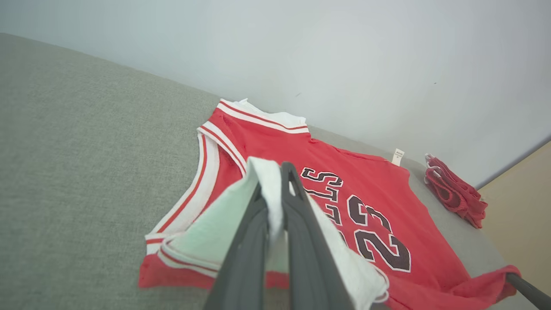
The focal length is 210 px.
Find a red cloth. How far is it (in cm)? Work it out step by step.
Position in the image: (458, 195)
Endpoints: (443, 203), (462, 180)
Size in pixels = sqrt((462 - 443)^2 + (203 - 180)^2) = 30 px
Actual size ≈ 6.6 cm
Depth = focal length * actual size / size in pixels = 210 * 6.6 / 30 = 46.2 cm
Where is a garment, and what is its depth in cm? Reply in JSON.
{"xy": [356, 185], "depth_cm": 33.3}
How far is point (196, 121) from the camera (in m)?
0.285
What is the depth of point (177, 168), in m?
0.216
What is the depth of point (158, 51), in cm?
44.2
